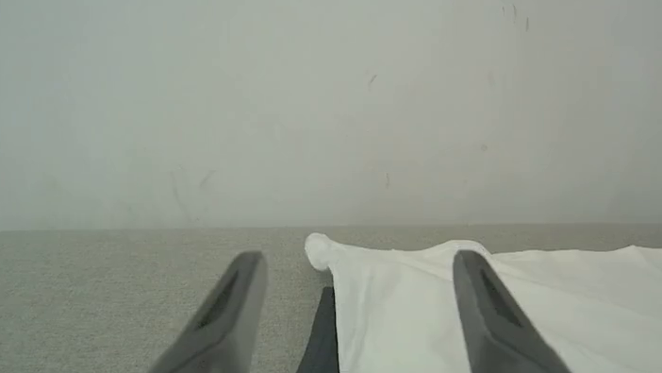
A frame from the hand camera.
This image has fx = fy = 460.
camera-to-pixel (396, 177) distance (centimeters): 60.1
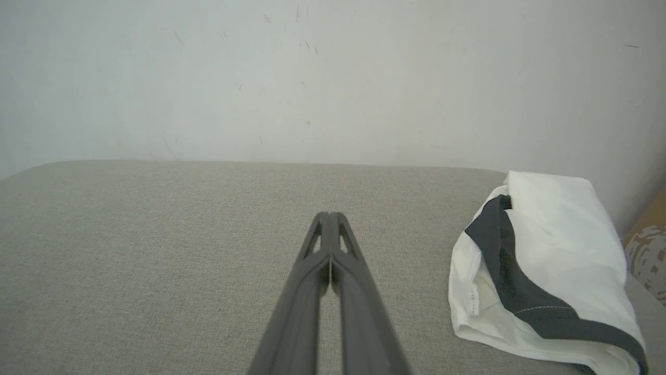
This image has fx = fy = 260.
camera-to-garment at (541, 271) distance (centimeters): 23.0
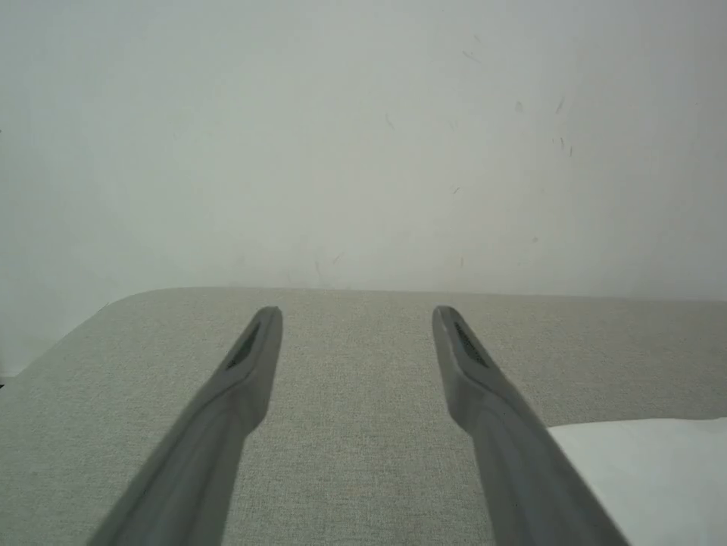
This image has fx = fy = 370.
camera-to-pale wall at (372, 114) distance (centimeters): 57.2
